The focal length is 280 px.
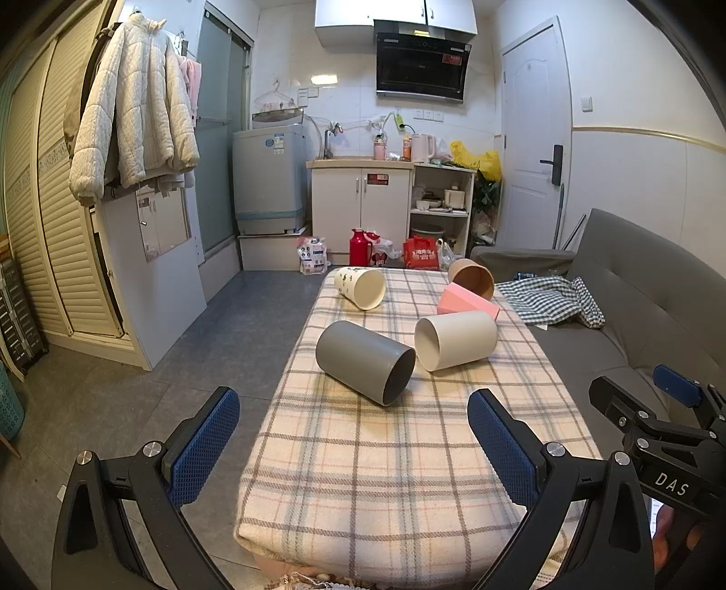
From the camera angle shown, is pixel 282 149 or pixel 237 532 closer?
pixel 237 532

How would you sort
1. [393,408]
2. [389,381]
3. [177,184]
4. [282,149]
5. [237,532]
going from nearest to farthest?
[237,532] < [393,408] < [389,381] < [177,184] < [282,149]

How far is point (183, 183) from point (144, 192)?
0.24 meters

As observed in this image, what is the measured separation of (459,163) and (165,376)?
2.40m

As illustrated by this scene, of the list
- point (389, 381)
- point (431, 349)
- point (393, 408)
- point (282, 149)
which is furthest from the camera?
point (282, 149)

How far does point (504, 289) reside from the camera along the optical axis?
1.01 metres

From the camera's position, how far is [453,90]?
1649 mm

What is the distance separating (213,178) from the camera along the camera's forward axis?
155.9 centimetres

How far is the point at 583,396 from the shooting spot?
0.52 m

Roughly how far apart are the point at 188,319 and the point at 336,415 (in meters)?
1.39

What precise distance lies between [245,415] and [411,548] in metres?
0.87

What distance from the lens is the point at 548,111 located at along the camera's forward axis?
1.08 meters

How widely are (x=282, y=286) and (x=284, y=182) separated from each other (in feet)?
2.43

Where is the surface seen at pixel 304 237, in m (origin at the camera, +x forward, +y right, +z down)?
(2.019, -0.358, -0.551)

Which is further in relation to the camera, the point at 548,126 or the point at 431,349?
the point at 548,126

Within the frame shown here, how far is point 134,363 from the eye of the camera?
1034 millimetres

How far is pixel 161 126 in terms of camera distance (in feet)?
2.20

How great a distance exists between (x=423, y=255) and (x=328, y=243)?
71.2 centimetres

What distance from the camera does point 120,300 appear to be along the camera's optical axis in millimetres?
851

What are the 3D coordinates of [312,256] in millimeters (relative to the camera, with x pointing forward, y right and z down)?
(1964, -284, -392)

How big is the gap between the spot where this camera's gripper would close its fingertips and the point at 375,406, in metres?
0.19

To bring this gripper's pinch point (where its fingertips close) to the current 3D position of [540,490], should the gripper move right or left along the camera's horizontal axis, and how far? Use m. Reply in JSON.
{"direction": "right", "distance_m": 0.050}

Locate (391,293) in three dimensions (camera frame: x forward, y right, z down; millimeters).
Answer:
(563, 79, -35)

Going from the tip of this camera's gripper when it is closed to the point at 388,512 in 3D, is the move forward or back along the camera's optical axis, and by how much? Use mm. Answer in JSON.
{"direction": "forward", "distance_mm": 63}

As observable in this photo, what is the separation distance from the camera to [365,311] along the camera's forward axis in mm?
500

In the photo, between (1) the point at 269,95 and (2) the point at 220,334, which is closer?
(2) the point at 220,334

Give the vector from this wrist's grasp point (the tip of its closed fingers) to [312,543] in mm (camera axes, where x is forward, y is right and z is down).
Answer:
(33, -32, 151)
